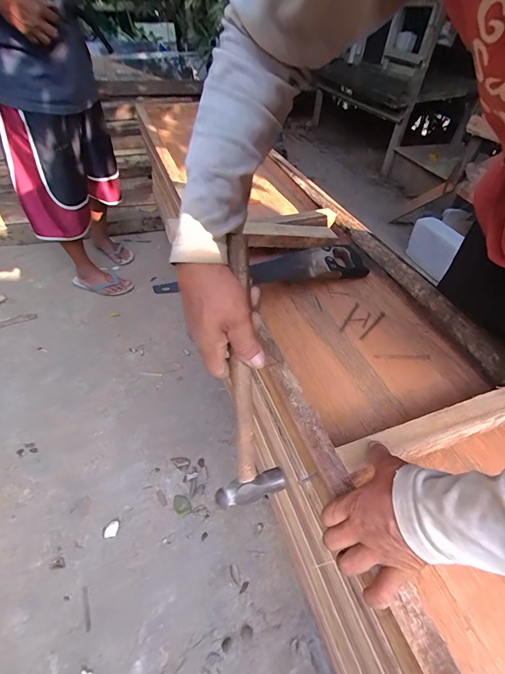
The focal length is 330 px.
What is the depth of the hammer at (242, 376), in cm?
36.3
